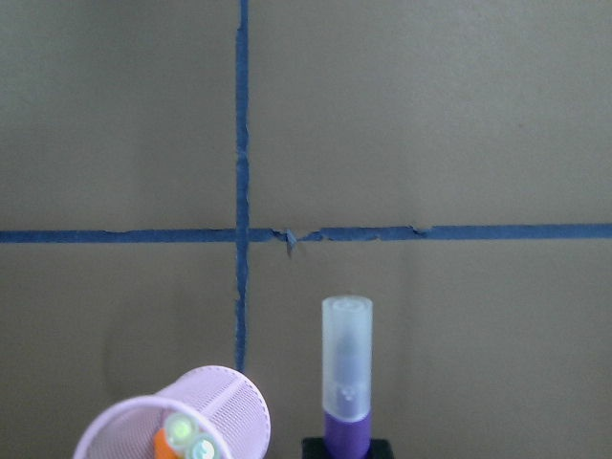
purple pen position in the image ... <347, 373>
nearest to cam (point <145, 95>|point <175, 388>) ... point <175, 388>
holder pixel ... <225, 407>
